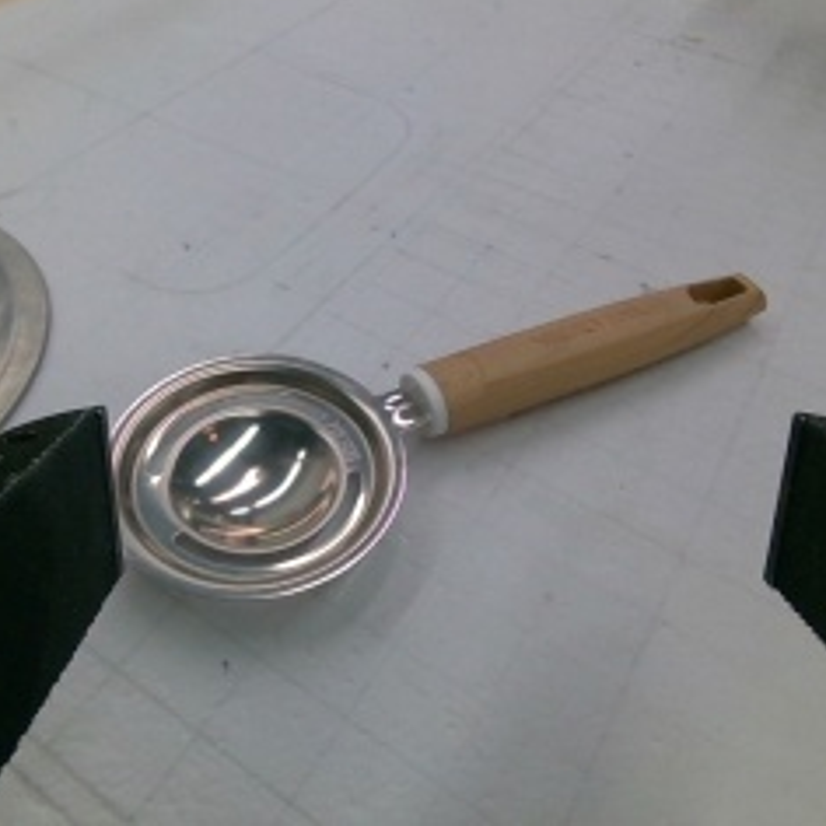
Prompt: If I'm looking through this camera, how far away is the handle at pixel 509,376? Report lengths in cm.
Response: 20.0 cm

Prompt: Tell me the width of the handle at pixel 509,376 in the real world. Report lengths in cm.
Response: 2.0 cm

